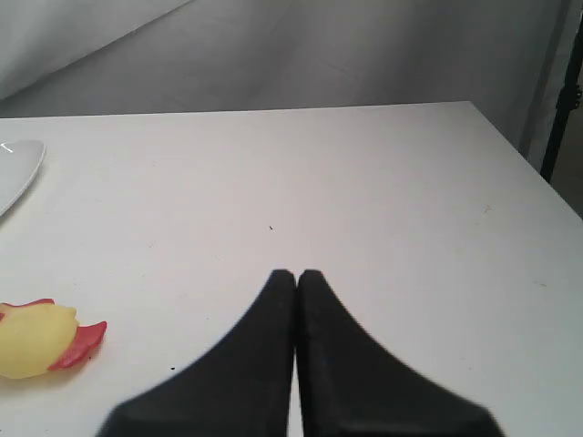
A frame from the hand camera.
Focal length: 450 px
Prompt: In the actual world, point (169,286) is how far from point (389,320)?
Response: 17.6 cm

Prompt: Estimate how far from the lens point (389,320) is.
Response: 33.3 cm

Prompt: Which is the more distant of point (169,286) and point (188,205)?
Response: point (188,205)

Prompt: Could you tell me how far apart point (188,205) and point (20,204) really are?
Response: 17.4 cm

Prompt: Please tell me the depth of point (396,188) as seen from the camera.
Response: 47.6 cm

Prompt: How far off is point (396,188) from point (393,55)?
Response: 46.1 cm

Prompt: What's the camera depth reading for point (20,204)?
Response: 46.8 cm

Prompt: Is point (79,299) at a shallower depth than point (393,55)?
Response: yes

